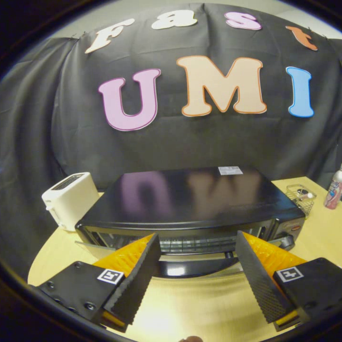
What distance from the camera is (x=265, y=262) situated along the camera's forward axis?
2.82 inches

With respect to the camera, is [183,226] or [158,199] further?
[158,199]

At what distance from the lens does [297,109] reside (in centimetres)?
47.8

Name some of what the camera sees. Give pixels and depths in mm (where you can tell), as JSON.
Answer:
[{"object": "toaster oven", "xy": [189, 204], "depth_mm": 214}, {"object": "small clear container", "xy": [302, 197]}, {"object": "bottle", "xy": [336, 186]}, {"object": "counter", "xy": [341, 238]}]

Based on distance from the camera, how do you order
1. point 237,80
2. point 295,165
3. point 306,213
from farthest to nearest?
point 295,165, point 237,80, point 306,213

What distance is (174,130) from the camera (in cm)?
61.2

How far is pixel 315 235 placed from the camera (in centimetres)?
25.2

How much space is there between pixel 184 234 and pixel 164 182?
0.473 ft

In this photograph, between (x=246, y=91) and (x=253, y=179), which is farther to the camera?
(x=246, y=91)

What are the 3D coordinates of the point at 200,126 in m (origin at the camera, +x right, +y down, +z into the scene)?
(0.110, -0.206, 0.589)

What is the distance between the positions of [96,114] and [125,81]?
0.706ft

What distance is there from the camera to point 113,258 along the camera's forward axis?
0.093m

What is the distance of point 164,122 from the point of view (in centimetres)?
60.2

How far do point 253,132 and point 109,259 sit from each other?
2.188ft

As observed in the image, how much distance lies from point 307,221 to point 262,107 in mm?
531

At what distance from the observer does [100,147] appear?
69.4 cm

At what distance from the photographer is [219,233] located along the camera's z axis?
6.36 inches

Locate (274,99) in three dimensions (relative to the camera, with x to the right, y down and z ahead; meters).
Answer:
(0.417, -0.365, 0.484)
